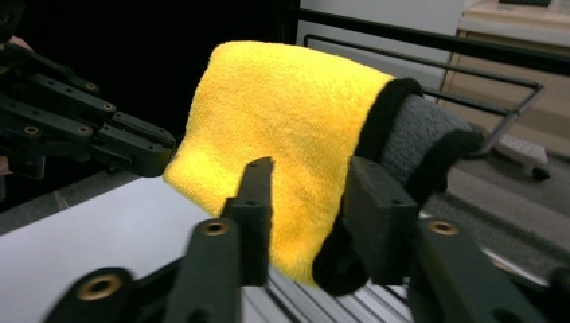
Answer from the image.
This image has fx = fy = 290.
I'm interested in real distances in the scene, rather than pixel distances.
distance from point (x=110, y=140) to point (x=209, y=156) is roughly 5.7 cm
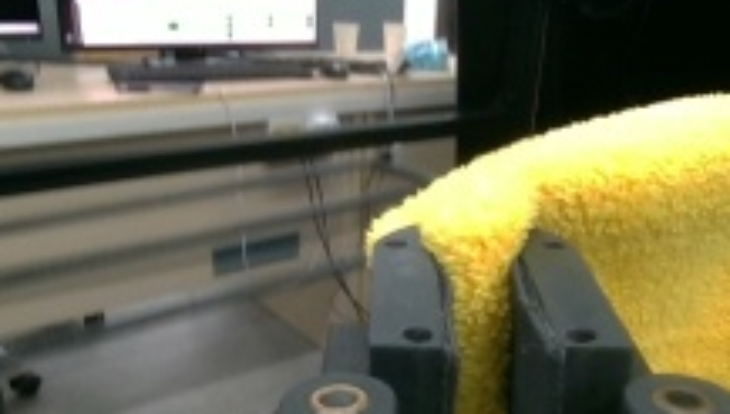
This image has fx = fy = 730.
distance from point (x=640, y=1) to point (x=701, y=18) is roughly 12.6 cm
